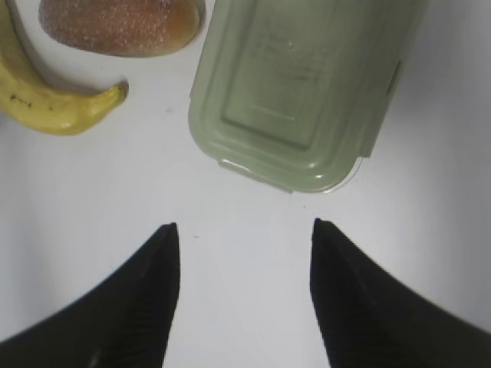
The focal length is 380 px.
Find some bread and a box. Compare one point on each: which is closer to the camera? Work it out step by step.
Bread: pixel (123, 26), depth ~ 24.1 cm
Box: pixel (306, 92), depth ~ 20.2 cm
Compare the depths: 20.2 < 24.1
Answer: box
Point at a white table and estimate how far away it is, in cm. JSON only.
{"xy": [92, 199], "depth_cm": 32.9}
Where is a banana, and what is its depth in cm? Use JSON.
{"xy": [54, 103], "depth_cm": 29.4}
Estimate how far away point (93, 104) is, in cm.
29.7
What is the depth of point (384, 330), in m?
0.065
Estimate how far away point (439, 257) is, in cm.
24.3
